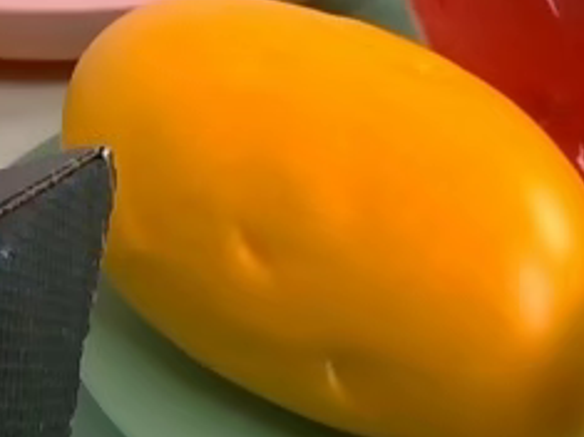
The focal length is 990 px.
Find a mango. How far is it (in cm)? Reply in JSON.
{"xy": [351, 227], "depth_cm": 12.5}
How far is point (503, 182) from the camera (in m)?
0.130
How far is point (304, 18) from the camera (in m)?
0.164
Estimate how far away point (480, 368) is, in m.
0.119
